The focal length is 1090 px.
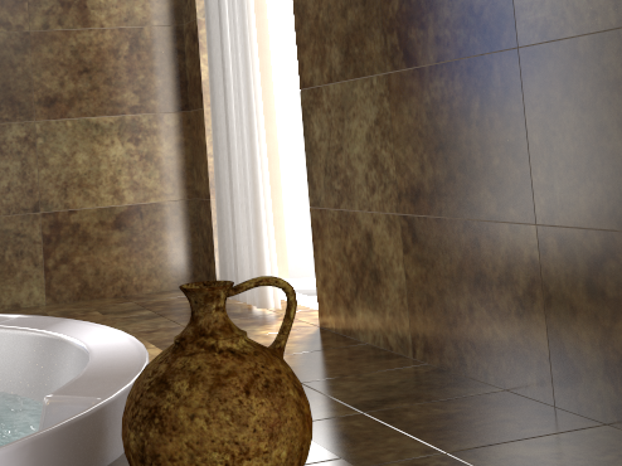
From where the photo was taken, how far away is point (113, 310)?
3989 millimetres

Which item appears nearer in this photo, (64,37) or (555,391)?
(555,391)

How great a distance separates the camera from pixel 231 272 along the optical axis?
3911mm

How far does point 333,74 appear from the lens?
10.1 ft

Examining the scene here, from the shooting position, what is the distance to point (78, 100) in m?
4.24

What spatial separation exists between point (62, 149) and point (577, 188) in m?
2.58

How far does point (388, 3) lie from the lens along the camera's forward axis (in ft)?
8.92

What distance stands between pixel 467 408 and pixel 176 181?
233cm

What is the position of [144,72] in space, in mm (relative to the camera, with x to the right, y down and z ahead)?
(-673, -644, 4339)

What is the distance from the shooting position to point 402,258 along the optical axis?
2.82 meters

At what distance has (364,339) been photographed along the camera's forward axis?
3086mm

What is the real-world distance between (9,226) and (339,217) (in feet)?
5.27

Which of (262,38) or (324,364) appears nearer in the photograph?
(324,364)

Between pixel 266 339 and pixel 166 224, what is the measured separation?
1313 mm

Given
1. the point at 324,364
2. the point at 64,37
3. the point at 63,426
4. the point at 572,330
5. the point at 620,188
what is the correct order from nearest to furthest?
the point at 63,426, the point at 620,188, the point at 572,330, the point at 324,364, the point at 64,37

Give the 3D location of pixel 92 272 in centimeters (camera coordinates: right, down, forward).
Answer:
(-86, 16, 430)

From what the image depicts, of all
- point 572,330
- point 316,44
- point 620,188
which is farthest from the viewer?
point 316,44

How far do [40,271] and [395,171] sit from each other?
6.33 ft

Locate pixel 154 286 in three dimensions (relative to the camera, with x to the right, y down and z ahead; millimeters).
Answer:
(-627, 210, 4404)

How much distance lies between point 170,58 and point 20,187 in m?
0.80

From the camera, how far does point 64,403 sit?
5.43ft

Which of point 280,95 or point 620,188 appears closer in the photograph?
point 620,188

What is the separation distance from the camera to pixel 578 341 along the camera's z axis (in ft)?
7.17
